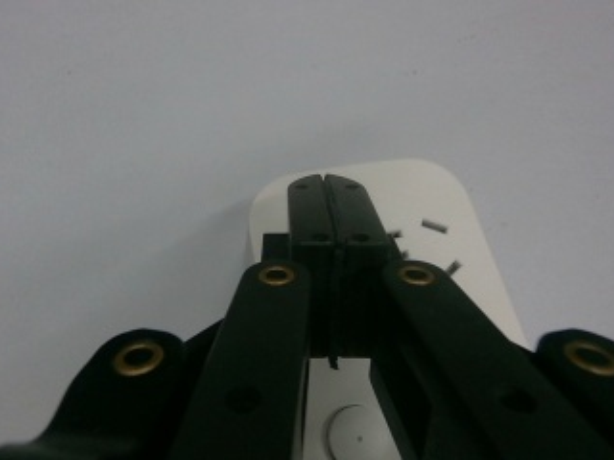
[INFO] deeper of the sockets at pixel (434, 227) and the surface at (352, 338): The sockets at pixel (434, 227)
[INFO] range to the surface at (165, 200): 14.9 cm
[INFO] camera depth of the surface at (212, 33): 18.9 cm
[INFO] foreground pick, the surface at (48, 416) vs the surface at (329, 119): The surface at (48, 416)
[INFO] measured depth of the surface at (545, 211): 16.6 cm
